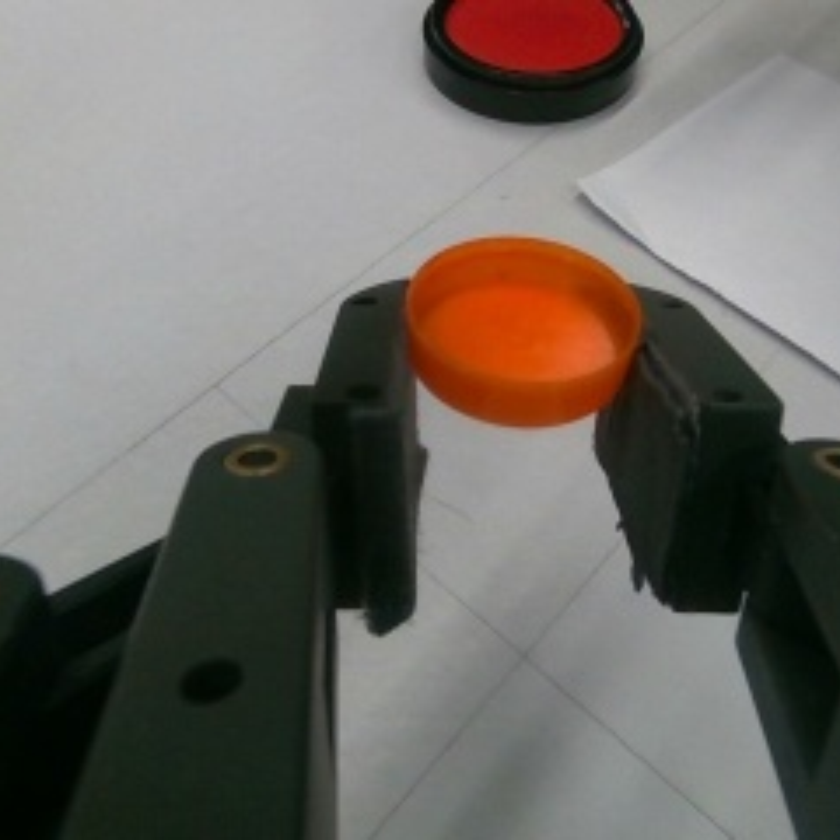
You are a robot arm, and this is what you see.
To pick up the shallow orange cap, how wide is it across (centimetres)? ~3.1 cm
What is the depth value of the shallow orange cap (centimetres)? ~10.6 cm
